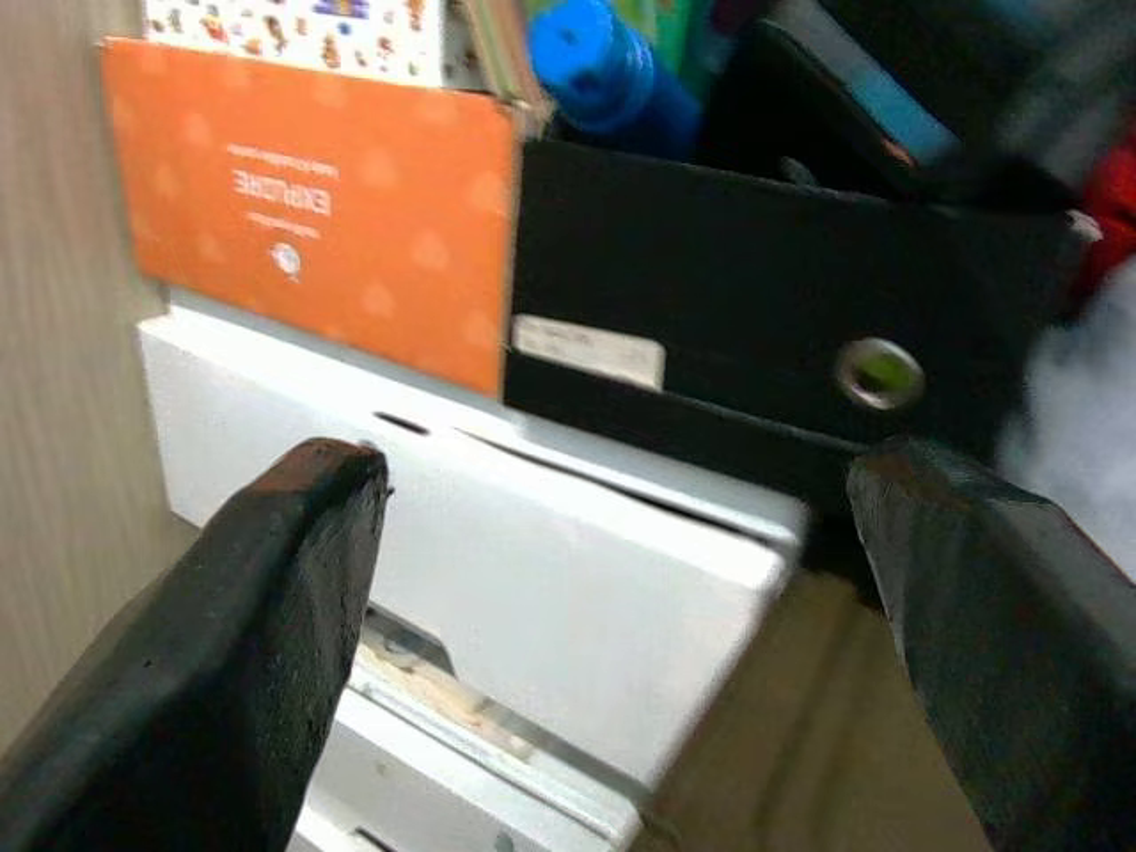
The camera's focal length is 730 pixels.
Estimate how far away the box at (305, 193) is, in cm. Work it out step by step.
Actual size: about 12.1 cm
Edge pixels: (285, 321), (324, 73)
Size in the image = sqrt((324 - 285)^2 + (321 - 73)^2) = 251 px
Depth = focal length * actual size / size in the image = 730 * 12.1 / 251 = 35.2 cm
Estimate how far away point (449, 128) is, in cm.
29.3
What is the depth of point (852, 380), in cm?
23.1
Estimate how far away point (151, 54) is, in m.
0.352
